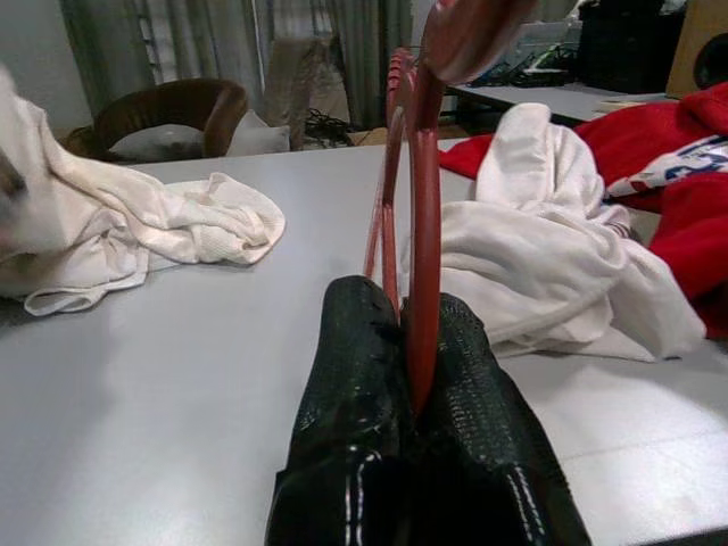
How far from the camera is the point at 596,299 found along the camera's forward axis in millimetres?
251

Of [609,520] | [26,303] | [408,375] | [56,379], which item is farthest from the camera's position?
[26,303]

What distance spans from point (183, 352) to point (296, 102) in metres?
1.159

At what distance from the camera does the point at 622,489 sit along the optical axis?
0.199 meters

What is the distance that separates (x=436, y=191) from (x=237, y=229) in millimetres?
375

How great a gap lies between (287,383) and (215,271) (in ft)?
0.550

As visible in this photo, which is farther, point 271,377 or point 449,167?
point 449,167

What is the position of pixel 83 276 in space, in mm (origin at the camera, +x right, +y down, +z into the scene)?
(-212, 5, 356)

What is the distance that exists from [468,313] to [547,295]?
0.191m

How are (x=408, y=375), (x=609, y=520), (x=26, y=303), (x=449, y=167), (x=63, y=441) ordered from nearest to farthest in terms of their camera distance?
(x=408, y=375) → (x=609, y=520) → (x=63, y=441) → (x=26, y=303) → (x=449, y=167)

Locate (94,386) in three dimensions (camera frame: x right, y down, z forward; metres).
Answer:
(-0.154, 0.067, 0.271)

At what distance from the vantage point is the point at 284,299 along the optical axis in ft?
1.139

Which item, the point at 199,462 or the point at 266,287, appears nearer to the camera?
the point at 199,462

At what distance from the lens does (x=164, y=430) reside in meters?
0.238

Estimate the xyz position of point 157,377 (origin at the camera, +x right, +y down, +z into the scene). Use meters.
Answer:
(-0.120, 0.063, 0.275)

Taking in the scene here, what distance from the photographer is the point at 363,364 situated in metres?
0.062

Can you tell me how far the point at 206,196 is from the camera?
493mm

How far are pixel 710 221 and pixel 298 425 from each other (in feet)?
1.009

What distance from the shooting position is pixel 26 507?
204mm

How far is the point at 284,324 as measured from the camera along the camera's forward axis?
1.040 feet

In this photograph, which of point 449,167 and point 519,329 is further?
point 449,167

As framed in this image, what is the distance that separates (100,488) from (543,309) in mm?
233

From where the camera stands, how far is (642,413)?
234 millimetres
